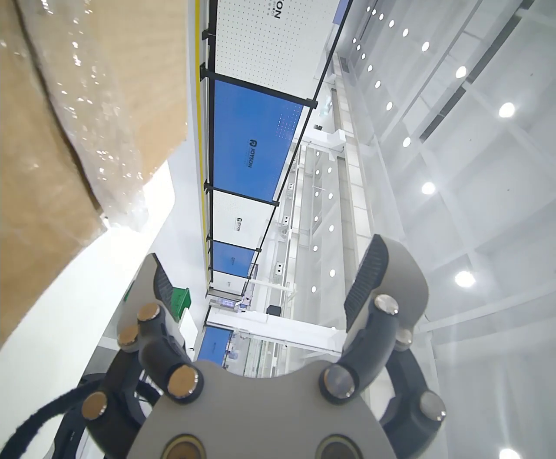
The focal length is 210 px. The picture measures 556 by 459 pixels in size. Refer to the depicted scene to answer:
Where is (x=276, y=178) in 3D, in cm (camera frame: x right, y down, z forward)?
(5.6, -70.9, 282.8)

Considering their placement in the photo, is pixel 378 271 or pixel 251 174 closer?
pixel 378 271

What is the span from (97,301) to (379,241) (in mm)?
486

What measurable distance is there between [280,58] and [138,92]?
2.23m

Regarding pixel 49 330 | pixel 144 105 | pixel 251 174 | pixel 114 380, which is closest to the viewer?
pixel 114 380

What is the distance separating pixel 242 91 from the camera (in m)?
2.05

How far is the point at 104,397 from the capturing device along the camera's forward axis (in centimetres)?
6.5

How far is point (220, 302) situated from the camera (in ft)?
18.83

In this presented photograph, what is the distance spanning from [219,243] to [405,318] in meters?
4.32

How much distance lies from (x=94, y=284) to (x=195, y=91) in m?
2.18

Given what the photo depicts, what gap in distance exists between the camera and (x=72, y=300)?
1.042ft

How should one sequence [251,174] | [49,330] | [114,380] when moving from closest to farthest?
[114,380] → [49,330] → [251,174]

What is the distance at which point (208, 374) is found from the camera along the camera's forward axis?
0.06 metres

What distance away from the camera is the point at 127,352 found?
79 mm

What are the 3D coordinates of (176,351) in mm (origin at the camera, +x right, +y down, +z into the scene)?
(-32, 40, 70)

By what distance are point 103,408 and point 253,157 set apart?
2.75 meters

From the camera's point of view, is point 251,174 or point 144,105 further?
point 251,174

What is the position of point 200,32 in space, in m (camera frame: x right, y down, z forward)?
(-0.613, -1.732, 1.666)

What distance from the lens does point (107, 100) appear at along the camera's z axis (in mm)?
93

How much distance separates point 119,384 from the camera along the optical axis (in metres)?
0.07

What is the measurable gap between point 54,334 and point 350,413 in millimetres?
434

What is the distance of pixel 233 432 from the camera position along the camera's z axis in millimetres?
50

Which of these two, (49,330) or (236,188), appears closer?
(49,330)
